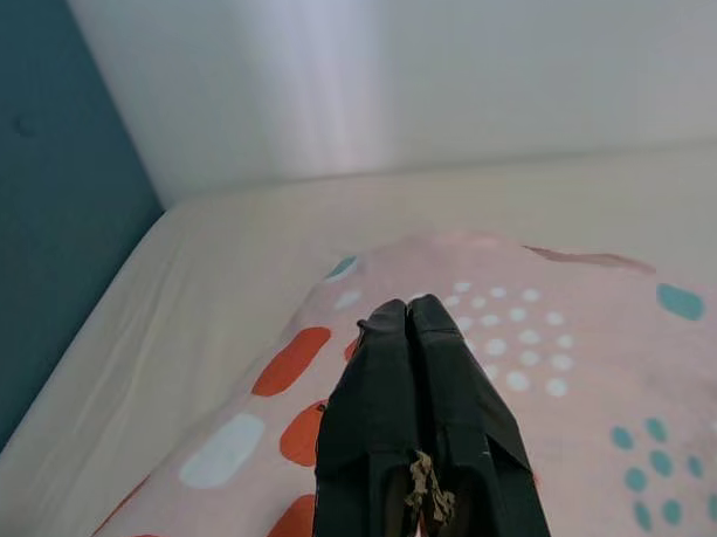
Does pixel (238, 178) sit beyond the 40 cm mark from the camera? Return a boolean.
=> true
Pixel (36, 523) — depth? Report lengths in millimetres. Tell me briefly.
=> The depth of pixel (36, 523) is 471 mm.
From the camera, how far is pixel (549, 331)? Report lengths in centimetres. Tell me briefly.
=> The range from the camera to pixel (549, 331) is 34.5 cm.
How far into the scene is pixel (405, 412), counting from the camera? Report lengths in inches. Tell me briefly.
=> The camera is separated from pixel (405, 412) by 2.7 in.
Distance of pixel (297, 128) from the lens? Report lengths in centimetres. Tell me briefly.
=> Pixel (297, 128) has a depth from the camera of 86.0 cm.
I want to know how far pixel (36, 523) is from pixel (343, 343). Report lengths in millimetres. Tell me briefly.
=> The distance separating pixel (36, 523) and pixel (343, 343) is roughly 376 mm.
